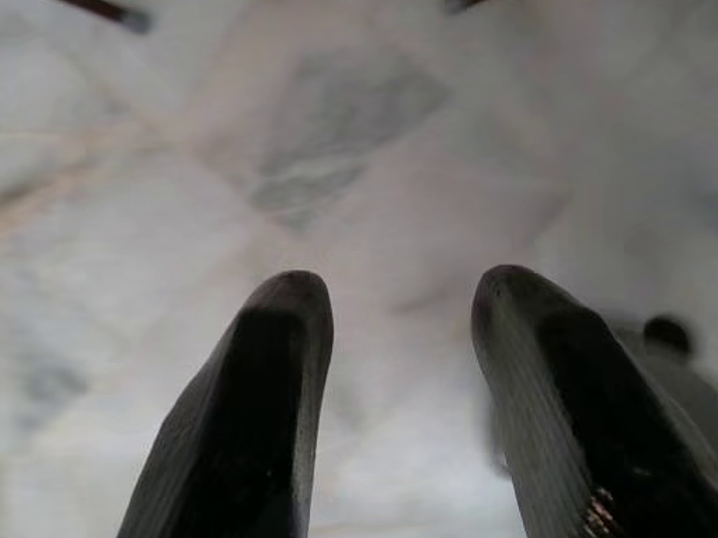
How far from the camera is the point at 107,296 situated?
74.5cm

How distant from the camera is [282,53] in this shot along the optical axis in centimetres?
70.7

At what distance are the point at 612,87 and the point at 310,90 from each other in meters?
0.385

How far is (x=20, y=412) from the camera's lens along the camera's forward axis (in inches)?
30.27

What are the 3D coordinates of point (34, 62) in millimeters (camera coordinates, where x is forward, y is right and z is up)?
(747, -433, 276)

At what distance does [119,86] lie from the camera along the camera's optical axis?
0.736m

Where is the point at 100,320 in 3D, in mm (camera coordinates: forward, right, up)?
(748, -339, -67)

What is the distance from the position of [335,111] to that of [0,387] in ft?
1.903

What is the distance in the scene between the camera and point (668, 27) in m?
0.726

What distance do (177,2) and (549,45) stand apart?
0.482m

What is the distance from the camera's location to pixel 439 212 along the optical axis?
2.254 ft

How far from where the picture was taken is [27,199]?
752mm

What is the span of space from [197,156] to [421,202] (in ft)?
0.950

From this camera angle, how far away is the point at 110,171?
73.9 centimetres

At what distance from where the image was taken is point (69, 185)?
74.6 centimetres

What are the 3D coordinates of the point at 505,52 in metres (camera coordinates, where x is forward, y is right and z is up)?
(0.698, 0.182, 0.269)

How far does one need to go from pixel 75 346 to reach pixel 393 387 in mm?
422

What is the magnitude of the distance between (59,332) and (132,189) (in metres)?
0.214
